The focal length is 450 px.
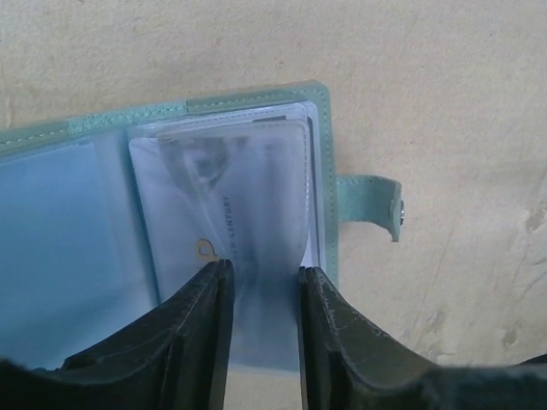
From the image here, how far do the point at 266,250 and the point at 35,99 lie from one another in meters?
0.09

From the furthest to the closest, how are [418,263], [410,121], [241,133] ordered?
[418,263] → [410,121] → [241,133]

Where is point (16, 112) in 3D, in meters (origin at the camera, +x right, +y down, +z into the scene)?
(-0.082, -0.029, 0.143)

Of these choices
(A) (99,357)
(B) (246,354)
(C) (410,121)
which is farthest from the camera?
(C) (410,121)

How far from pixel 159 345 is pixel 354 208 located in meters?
0.14

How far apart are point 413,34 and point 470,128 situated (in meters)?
0.06

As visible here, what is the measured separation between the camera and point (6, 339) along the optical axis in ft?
0.50

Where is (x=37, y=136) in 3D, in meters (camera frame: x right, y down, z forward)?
(-0.076, -0.022, 0.146)

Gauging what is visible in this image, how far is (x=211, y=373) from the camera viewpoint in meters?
0.10

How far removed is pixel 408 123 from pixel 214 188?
0.11 meters

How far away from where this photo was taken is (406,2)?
0.19 meters

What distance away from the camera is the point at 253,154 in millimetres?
138

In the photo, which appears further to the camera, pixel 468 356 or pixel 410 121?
pixel 468 356

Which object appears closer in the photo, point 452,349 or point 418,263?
point 418,263

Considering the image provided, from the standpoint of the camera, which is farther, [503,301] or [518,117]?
[503,301]

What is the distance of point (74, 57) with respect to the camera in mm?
145

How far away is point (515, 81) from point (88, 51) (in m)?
0.20

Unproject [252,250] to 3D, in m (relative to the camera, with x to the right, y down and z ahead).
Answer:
(-0.007, 0.015, 0.147)

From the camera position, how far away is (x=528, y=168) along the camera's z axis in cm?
24.9

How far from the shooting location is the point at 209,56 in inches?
6.37

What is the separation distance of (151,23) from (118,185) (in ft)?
0.18

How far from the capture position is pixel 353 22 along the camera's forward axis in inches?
7.12

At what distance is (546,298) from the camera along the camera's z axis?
0.29 m
